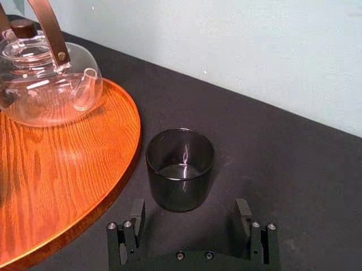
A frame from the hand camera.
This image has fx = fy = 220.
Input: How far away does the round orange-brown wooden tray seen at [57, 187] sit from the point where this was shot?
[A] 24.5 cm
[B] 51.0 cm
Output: A
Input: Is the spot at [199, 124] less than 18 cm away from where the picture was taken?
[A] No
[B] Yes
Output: A
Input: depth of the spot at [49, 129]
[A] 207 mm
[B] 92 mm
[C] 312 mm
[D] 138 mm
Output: C
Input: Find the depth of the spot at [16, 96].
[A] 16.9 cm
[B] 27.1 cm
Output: B
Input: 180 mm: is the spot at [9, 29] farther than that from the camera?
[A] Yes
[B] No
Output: A
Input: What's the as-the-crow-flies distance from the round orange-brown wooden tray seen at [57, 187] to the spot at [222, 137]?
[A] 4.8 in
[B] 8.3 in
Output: B
